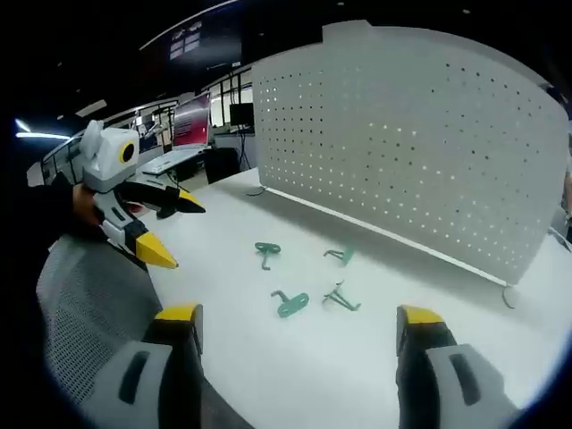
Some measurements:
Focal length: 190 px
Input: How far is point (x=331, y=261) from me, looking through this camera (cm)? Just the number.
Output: 29.8
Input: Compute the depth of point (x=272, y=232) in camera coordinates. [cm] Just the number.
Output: 36.9
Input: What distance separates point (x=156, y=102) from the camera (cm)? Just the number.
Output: 366.3
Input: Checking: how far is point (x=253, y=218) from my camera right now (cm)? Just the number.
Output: 41.7
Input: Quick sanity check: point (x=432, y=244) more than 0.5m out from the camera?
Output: no
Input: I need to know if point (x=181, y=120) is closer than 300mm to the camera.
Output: no
